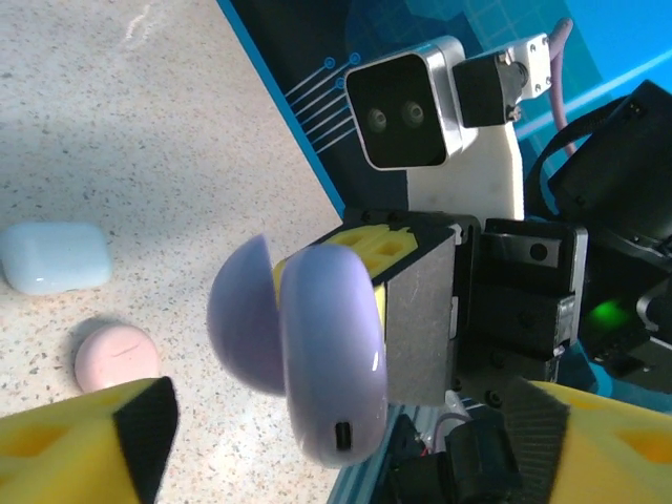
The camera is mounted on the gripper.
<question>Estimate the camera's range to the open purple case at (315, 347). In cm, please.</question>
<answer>Maybe 7.3 cm.</answer>
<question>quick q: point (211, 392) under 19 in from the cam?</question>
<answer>yes</answer>
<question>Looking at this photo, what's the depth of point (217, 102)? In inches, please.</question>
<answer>Roughly 19.7 in.</answer>
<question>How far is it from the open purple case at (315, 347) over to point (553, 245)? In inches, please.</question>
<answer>I get 3.9 in.</answer>
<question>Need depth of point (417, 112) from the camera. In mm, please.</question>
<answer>Roughly 147 mm.</answer>
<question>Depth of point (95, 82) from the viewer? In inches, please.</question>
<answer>Its depth is about 13.7 in.</answer>
